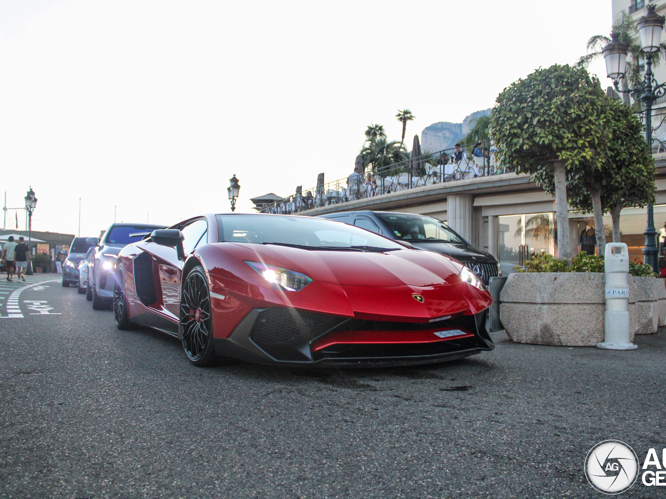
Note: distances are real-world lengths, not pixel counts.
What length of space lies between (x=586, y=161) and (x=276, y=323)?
5.41 metres

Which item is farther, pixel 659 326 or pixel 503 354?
pixel 659 326

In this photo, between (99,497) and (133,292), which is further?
(133,292)

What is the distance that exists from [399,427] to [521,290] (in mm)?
3222

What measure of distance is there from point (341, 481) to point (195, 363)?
81.7 inches

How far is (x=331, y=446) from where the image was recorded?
2.07m

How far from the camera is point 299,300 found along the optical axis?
3.07 meters

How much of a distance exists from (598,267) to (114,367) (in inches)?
176

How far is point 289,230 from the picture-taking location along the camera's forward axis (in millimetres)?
4319

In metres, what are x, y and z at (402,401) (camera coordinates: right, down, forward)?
(0.36, 0.78, 2.74)

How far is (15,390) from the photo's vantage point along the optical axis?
296 cm

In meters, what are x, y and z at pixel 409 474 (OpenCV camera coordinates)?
(0.26, 0.77, 1.80)

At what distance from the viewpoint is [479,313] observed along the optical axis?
3564 mm

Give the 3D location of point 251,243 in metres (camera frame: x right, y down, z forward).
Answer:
(-0.57, -0.04, 3.72)

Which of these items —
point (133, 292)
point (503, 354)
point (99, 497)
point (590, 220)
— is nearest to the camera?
point (99, 497)

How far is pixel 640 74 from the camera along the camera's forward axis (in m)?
33.5

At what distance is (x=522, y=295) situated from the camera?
5.11 metres

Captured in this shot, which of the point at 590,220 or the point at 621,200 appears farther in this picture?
the point at 590,220

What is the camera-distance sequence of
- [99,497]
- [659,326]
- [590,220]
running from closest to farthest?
[99,497], [659,326], [590,220]

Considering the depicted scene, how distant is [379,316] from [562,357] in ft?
6.57

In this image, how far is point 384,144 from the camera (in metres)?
46.4

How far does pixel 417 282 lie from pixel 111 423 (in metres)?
1.91

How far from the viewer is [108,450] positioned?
2.05 m
